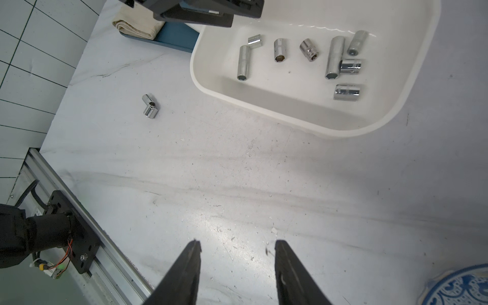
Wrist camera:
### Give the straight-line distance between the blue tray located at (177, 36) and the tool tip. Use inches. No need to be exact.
16 in.

